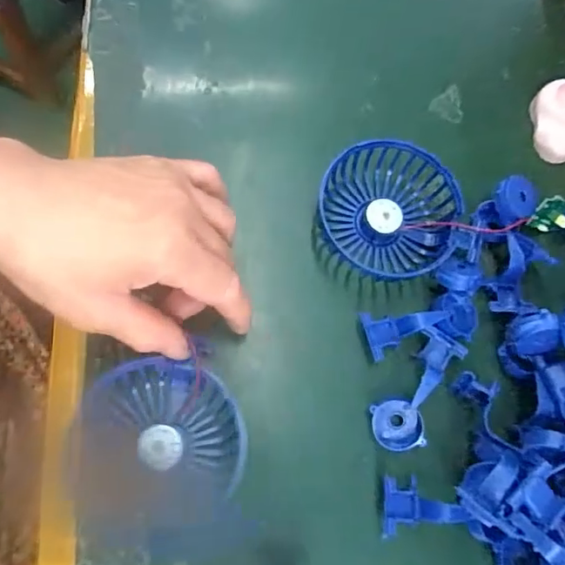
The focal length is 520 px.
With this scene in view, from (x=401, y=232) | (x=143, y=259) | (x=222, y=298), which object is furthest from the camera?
(x=401, y=232)

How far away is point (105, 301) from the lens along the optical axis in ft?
0.793

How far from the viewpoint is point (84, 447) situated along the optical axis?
29.3cm

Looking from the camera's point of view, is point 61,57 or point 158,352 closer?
point 158,352

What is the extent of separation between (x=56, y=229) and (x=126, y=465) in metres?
0.148

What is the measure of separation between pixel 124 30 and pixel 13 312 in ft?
0.761

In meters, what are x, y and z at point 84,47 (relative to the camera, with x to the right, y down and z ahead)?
(-0.142, -0.169, 0.364)

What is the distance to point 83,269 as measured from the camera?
223 millimetres

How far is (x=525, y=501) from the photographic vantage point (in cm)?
26.1

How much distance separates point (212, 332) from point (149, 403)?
0.066m

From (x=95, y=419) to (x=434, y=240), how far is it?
237 mm

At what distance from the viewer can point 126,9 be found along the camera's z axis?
1.219ft

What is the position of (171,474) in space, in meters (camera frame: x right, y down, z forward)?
(-0.063, 0.108, 0.299)

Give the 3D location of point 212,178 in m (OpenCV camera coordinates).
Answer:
(-0.039, -0.058, 0.289)

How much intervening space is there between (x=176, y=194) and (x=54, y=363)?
0.447 feet

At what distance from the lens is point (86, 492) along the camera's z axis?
0.290m

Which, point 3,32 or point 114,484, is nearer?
point 114,484

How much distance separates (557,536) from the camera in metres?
0.261

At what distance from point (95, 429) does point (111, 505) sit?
0.042m

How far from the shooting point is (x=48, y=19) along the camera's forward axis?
1000 mm

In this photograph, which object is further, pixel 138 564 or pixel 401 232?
pixel 401 232

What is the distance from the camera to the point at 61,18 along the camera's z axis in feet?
3.287

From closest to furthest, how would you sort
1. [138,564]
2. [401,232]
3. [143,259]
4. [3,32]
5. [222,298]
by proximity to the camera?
[143,259] → [222,298] → [138,564] → [401,232] → [3,32]
